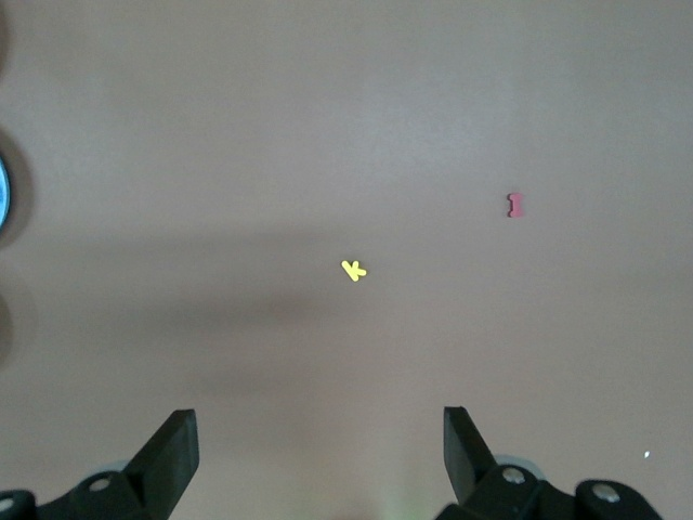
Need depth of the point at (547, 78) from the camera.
54.4 cm
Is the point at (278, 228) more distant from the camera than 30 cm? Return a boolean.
true
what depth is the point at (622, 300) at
60.6 cm
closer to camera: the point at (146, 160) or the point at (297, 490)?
the point at (146, 160)
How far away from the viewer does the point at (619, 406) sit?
63.9 cm
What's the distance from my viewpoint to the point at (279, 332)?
61.1 cm
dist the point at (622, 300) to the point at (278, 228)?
50.7 cm
